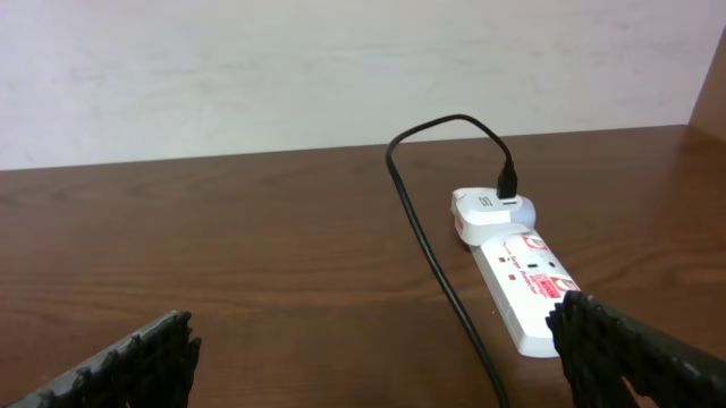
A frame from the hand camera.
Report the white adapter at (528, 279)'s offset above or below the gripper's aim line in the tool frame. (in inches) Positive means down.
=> 4.4
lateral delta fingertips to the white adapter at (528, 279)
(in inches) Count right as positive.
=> 5.4
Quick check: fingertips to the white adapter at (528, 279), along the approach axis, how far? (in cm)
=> 17.7
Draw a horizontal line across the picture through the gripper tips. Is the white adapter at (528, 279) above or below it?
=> above
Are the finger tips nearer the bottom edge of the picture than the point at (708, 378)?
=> no
